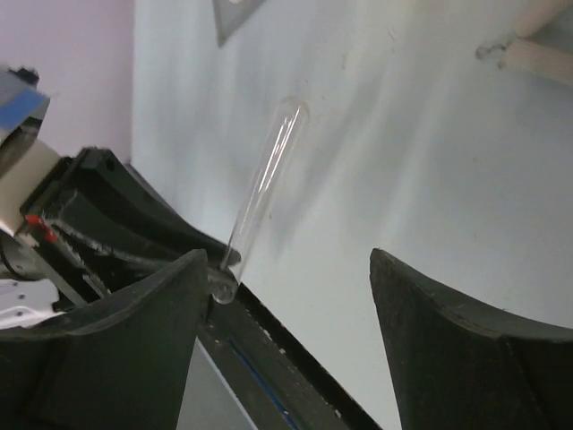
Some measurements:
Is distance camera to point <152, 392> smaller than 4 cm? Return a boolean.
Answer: False
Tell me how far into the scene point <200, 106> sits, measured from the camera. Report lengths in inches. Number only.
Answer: 16.4
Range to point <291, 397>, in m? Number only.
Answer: 0.333
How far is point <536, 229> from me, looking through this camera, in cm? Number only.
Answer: 16.6
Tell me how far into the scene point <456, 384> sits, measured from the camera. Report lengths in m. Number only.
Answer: 0.073
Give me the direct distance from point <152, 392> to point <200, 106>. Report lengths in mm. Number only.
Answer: 378
